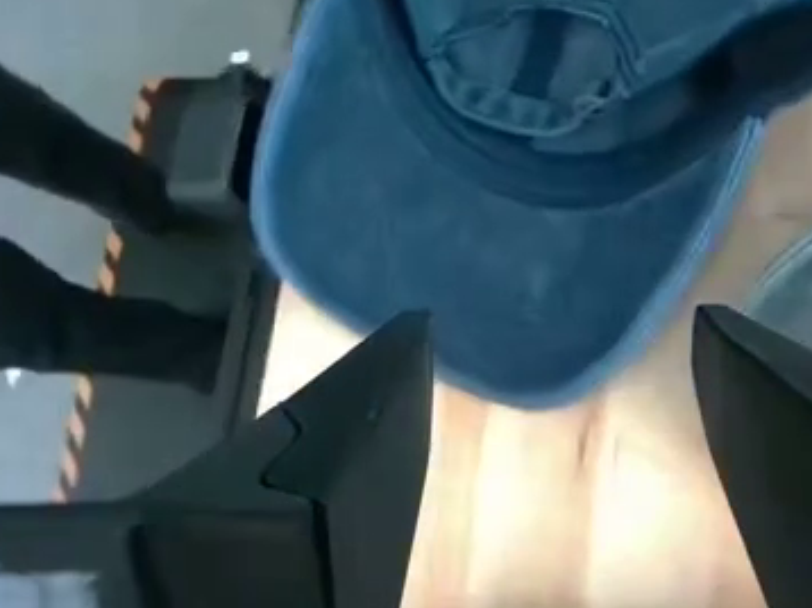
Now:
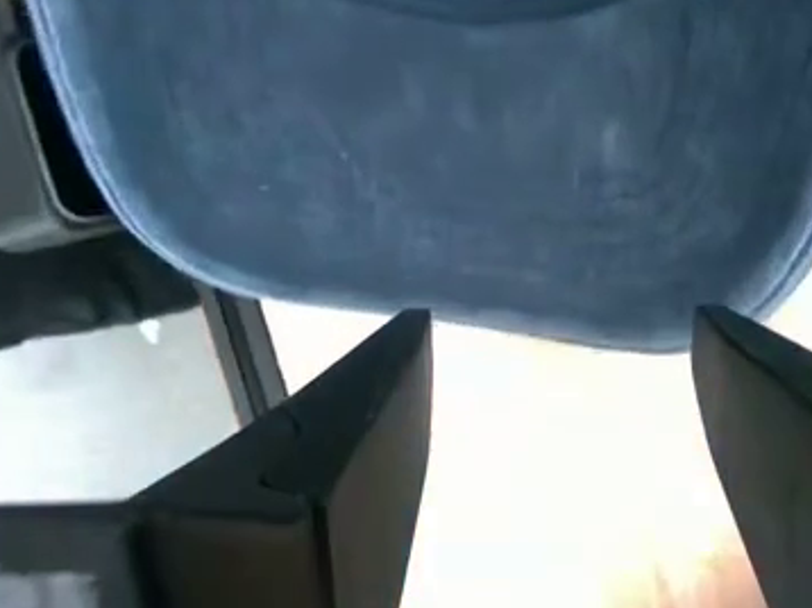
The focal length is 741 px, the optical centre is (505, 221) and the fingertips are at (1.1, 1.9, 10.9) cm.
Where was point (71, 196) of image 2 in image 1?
[236, 180]
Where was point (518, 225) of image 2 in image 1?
[466, 310]
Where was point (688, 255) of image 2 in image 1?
[556, 353]
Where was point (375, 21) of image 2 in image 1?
[439, 169]
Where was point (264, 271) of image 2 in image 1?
[311, 278]
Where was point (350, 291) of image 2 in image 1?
[350, 310]
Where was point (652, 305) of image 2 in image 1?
[526, 379]
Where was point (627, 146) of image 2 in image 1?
[545, 286]
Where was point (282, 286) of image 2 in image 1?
[314, 292]
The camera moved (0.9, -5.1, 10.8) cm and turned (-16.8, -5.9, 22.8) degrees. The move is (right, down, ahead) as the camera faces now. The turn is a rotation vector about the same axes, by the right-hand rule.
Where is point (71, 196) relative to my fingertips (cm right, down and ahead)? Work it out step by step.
In image 1: (236, 180)
Lens distortion: small
Without the rotation = (236, 180) rotated by (16.8, 5.9, -22.8) degrees = (272, 60)
Shift in x = 272 - 71 = 201 px
Pixels from centre = 272 - 505 = -233 px
Depth = (focal length * move right - pixels from centre * move ahead) / shift = (741 * 0.9 - (-233) * 10.8) / 201 = (666.9 - (-2516.4)) / 201 = 3183.3 / 201 = 15.8 cm
Right of the camera = (x - centre x) * depth / focal length = (71 - 505) * 15.8 / 741 = -9.3 cm
Down from the camera = (y - centre y) * depth / focal length = (196 - 221) * 15.8 / 741 = -0.5 cm
Offset = (right, down, depth) - fingertips = (-9.3, -0.5, 15.8) - (1.1, 1.9, 10.9) = (-10.4, -2.4, 4.9) cm
Between the fingers? no
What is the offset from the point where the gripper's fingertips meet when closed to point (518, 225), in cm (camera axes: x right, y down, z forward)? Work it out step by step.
In image 1: (466, 310)
Lens distortion: small
Without the rotation = (466, 310) rotated by (16.8, 5.9, -22.8) degrees = (535, 90)
Shift in y = 90 - 225 = -135 px
Pixels from centre = 90 - 221 = -131 px
Depth = (focal length * move down - pixels from centre * move ahead) / shift = (741 * (-5.1) - (-131) * 10.8) / (-135) = (-3779.1 - (-1414.8)) / (-135) = -2364.3 / (-135) = 17.5 cm
Right of the camera = (x - centre x) * depth / focal length = (518 - 505) * 17.5 / 741 = 0.3 cm
Down from the camera = (y - centre y) * depth / focal length = (225 - 221) * 17.5 / 741 = 0.1 cm
Offset = (right, down, depth) - fingertips = (0.3, 0.1, 17.5) - (1.1, 1.9, 10.9) = (-0.8, -1.8, 6.6) cm
Between the fingers? no
